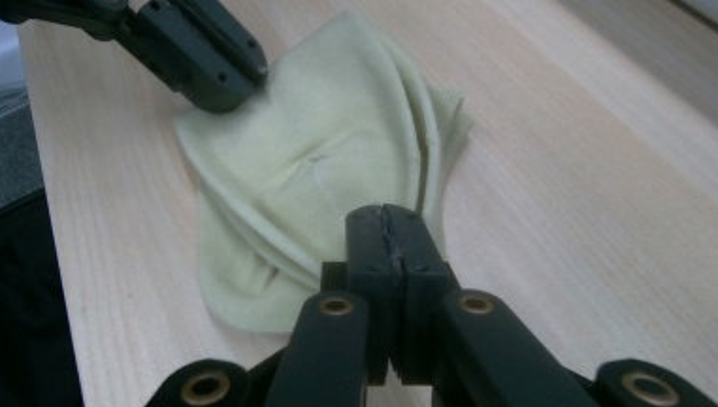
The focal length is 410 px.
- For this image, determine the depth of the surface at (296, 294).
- about 10.3 centimeters
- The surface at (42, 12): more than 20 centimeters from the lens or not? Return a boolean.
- false
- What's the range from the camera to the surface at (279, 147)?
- about 13.0 centimeters
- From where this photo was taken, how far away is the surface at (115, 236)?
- about 14.1 centimeters
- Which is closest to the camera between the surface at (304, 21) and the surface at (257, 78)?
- the surface at (257, 78)
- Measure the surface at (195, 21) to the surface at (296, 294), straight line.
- about 9.6 centimeters
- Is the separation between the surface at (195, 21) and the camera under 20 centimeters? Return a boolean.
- true
